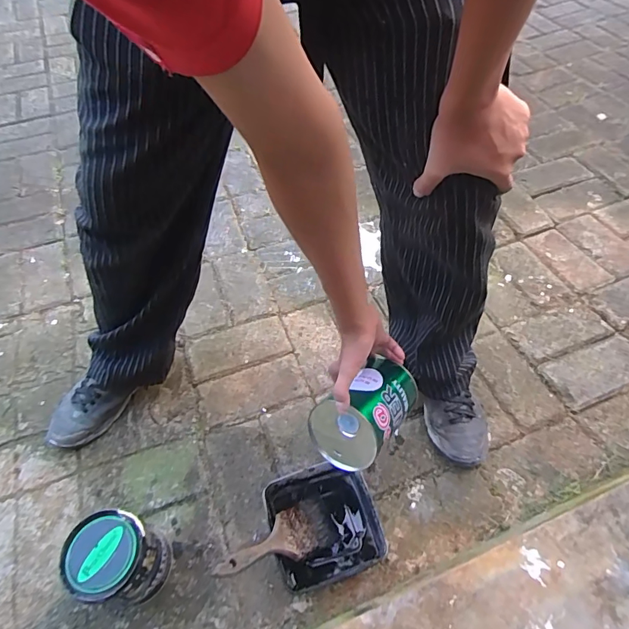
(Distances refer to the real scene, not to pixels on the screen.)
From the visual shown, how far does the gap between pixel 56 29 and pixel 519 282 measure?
6.896ft

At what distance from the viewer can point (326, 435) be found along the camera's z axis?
1.906 feet

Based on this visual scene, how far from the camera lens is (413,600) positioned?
1.674 feet

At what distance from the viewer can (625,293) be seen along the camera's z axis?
985 mm

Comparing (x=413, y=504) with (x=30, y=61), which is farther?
(x=30, y=61)

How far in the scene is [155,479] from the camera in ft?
2.489

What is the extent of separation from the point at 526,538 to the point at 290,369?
495mm

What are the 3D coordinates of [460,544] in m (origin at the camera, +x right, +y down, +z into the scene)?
(0.227, 0.358, 0.689)

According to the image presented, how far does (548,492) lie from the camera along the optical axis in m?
0.723

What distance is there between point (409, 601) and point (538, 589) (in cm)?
15.0

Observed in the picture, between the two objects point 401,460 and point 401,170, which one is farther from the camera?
point 401,460

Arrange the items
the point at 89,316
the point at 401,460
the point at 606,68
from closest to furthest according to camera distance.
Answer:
the point at 401,460 < the point at 89,316 < the point at 606,68

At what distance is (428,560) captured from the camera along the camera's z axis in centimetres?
67.9

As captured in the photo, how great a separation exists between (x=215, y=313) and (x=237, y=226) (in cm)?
28.8

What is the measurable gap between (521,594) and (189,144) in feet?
2.114

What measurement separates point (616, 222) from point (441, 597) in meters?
1.043

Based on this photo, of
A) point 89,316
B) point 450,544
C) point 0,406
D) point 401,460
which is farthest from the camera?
point 89,316

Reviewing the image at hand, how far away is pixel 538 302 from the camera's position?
0.993 meters

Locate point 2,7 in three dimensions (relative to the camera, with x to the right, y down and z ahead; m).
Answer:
(-1.417, -1.396, 2.015)

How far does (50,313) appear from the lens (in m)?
1.005

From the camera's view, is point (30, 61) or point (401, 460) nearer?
point (401, 460)

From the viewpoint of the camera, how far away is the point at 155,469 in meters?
0.770

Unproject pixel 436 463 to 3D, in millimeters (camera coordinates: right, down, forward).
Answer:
(210, 255, 762)
